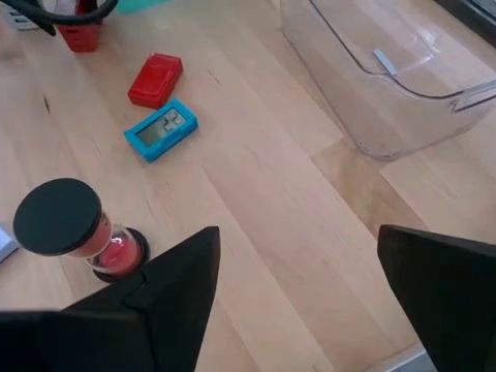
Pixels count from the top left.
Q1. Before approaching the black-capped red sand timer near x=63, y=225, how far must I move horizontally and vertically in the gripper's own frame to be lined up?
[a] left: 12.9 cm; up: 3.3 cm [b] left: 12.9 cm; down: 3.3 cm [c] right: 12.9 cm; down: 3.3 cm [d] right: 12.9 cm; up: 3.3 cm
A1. b

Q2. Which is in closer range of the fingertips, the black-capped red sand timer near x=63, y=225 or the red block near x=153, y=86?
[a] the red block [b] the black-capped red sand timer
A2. b

